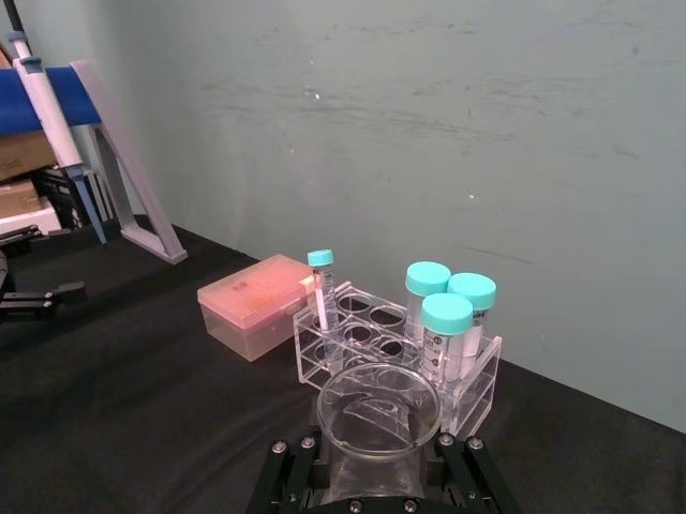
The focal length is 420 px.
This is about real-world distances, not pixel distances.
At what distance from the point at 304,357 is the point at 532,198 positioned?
42.7 centimetres

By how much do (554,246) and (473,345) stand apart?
393 millimetres

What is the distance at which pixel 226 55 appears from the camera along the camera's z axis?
0.92 m

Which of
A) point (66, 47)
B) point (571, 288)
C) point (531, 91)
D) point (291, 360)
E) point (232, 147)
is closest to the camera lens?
point (291, 360)

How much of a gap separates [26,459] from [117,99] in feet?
4.15

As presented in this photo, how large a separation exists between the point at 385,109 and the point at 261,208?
453mm

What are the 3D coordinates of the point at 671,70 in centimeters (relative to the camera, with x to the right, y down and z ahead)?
(36.6, -20.9, 46.7)

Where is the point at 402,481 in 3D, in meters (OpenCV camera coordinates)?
(0.019, 0.070, 0.132)

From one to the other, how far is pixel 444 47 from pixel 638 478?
56.7 centimetres

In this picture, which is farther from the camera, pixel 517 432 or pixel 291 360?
pixel 291 360

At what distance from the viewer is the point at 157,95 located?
116.2cm

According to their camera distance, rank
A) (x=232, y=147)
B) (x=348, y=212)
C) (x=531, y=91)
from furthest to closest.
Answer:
1. (x=232, y=147)
2. (x=348, y=212)
3. (x=531, y=91)

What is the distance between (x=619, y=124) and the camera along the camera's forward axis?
516 millimetres

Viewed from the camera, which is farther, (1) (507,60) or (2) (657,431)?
(1) (507,60)

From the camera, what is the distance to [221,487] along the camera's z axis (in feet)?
1.00

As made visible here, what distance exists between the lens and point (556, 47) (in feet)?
1.73

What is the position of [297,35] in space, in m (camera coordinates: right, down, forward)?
(-0.083, -0.412, 0.777)

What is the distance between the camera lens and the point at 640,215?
53.7 cm

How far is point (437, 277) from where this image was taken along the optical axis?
319 mm

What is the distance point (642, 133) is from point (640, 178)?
0.180ft

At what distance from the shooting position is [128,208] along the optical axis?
69.5cm

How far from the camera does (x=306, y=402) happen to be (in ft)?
1.23
